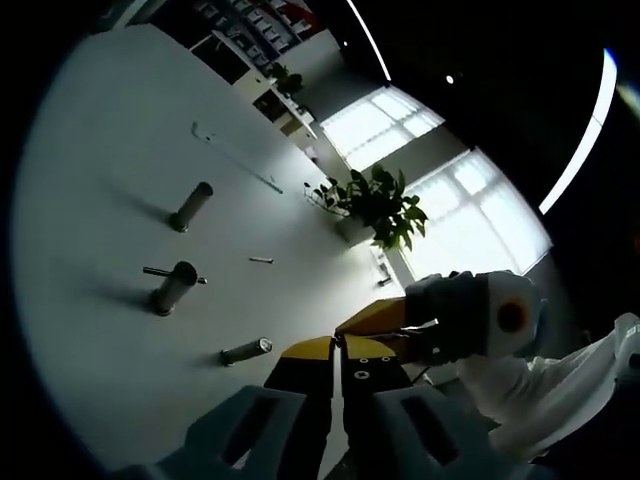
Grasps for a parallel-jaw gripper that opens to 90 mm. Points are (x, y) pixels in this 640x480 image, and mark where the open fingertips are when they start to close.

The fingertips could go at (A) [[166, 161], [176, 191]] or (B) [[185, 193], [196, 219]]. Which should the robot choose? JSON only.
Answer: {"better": "B", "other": "misses"}

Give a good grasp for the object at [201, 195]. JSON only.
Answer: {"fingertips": [[179, 194], [205, 217]]}

